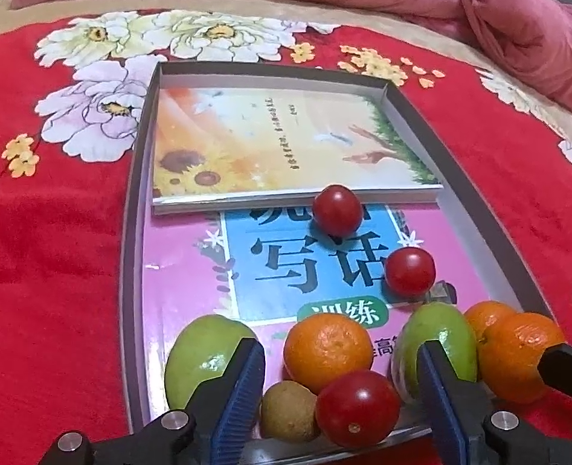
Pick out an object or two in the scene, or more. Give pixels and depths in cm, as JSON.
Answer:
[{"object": "red tomato", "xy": [358, 408], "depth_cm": 11.6}]

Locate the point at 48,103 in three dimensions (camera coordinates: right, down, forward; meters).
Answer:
(-0.207, -0.110, 0.258)

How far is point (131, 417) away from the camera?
11.3 cm

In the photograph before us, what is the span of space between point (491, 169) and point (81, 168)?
1.119 ft

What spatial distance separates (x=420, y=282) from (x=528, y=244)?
143mm

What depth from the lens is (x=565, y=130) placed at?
469 millimetres

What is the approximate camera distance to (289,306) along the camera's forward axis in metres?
0.189

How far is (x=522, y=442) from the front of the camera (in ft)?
0.186

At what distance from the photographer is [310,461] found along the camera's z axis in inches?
4.44

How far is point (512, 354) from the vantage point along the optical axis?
0.407 feet

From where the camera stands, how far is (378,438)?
11.5 centimetres

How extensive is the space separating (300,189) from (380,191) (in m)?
0.056

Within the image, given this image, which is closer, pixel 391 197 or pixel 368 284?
pixel 368 284

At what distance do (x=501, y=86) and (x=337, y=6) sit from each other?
13.87 inches

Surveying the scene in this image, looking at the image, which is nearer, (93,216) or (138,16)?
(93,216)

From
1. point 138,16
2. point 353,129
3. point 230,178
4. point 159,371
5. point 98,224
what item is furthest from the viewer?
point 138,16

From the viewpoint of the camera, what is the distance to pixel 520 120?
388 mm

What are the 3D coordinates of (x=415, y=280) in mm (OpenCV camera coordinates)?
(70, 26, 192)
